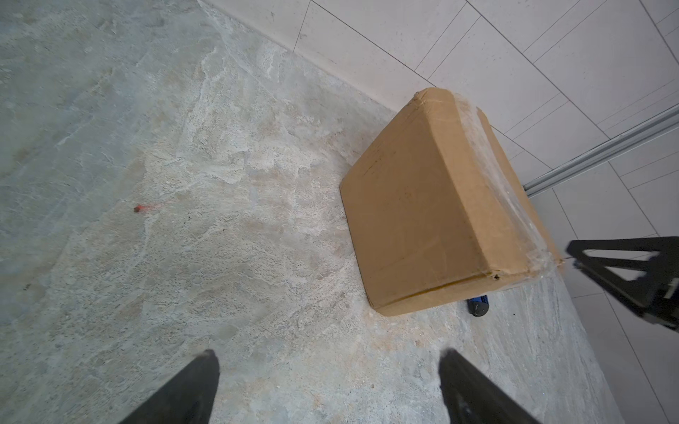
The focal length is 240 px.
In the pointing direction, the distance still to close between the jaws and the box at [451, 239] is 107 millimetres.
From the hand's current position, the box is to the right.
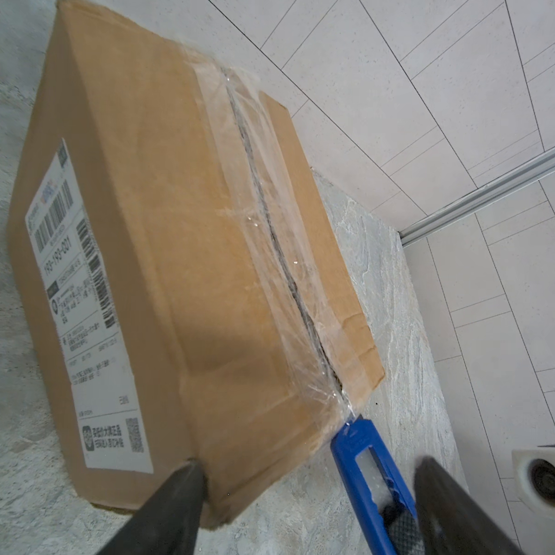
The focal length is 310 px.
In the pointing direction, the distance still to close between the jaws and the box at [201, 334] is 25 millimetres.
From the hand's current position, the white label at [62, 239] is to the left.
